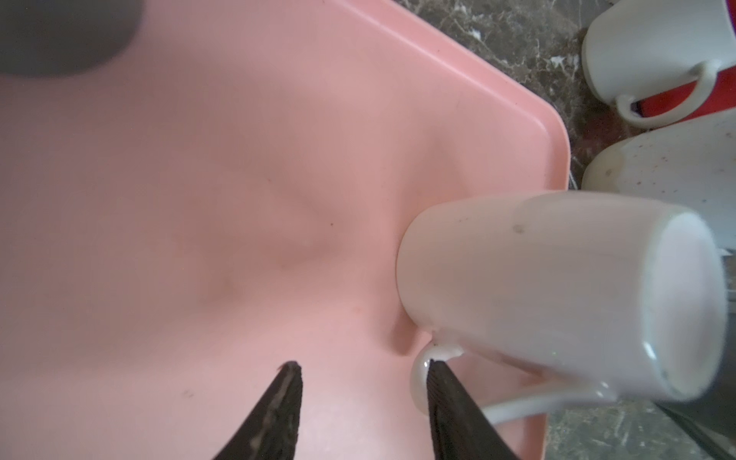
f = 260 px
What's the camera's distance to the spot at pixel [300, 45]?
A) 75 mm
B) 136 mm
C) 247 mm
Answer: B
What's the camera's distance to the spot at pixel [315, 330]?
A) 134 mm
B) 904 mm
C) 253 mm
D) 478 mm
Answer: A
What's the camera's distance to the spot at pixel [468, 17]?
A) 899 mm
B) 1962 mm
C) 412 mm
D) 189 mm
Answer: D
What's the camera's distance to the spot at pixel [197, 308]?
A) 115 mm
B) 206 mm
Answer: A
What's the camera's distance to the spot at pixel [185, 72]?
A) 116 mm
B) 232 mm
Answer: A
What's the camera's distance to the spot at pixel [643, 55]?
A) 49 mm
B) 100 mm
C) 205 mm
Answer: C
